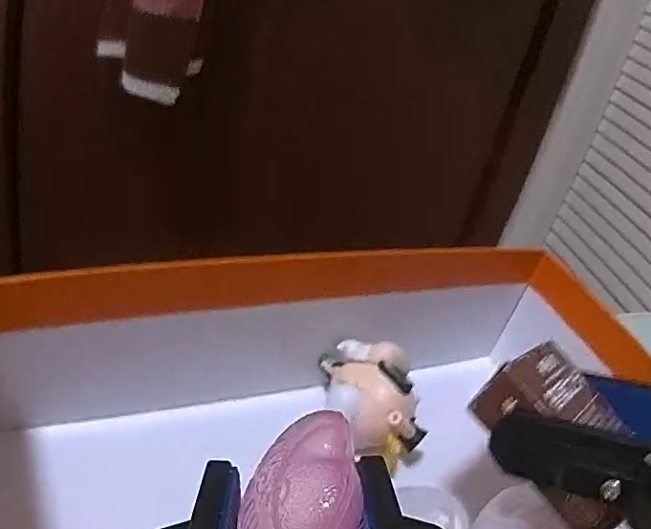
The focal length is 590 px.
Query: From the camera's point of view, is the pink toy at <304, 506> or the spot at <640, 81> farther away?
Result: The spot at <640, 81>
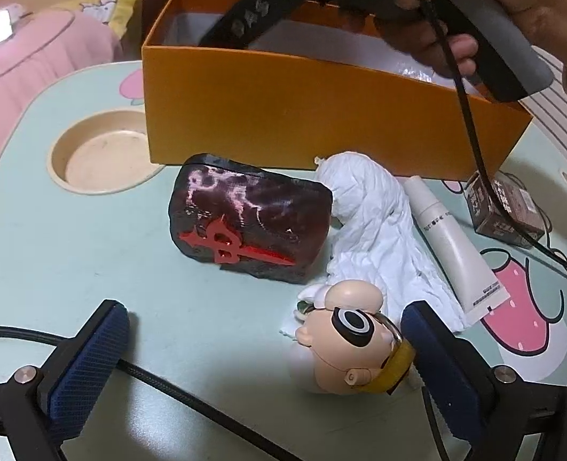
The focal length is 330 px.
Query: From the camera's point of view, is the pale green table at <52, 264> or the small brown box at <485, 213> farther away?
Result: The small brown box
